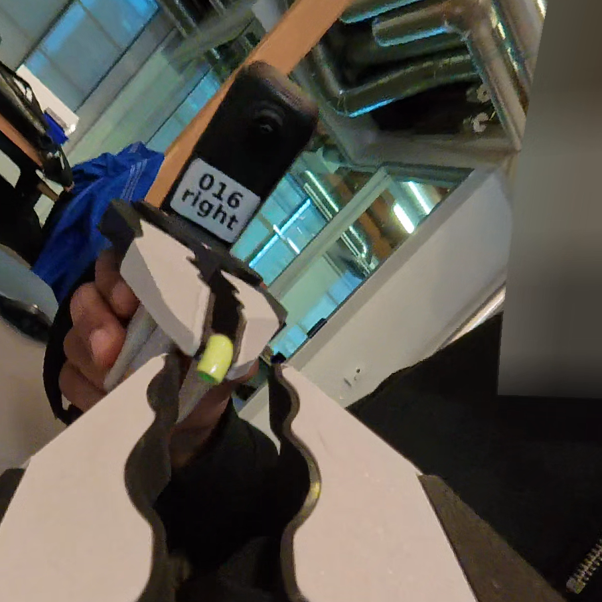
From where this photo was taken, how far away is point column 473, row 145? 369.4 cm
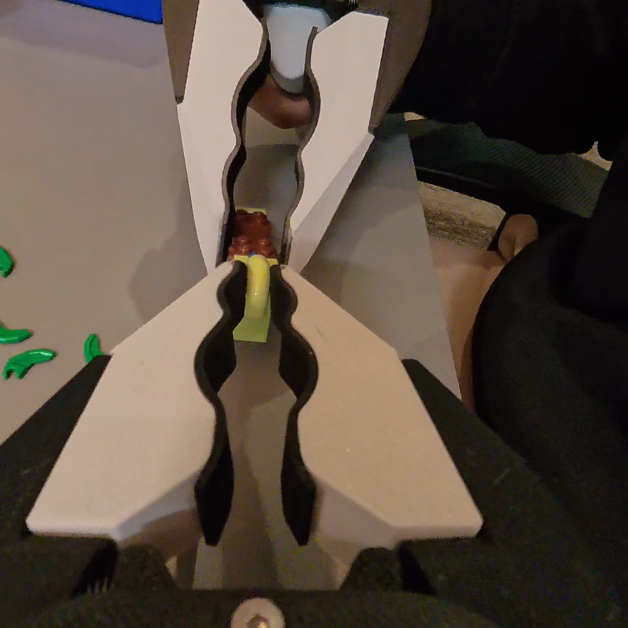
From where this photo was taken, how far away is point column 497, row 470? 7.6 cm
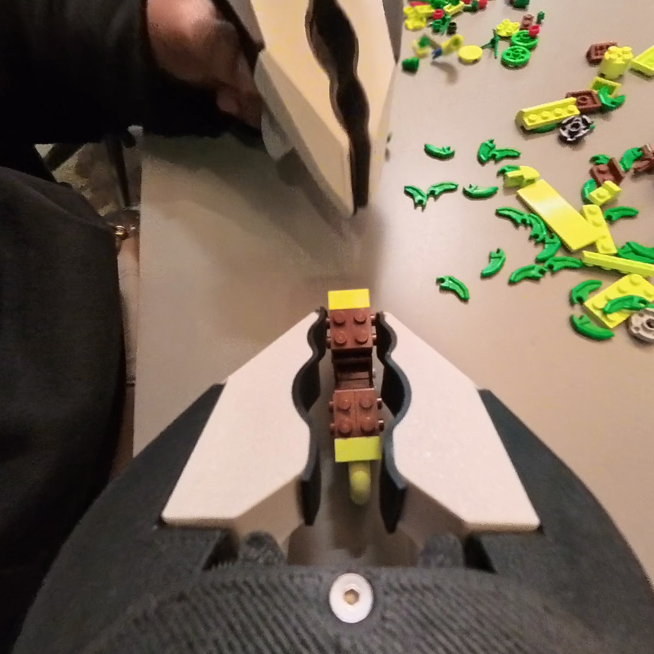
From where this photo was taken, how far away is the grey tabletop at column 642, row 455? 13.4 cm
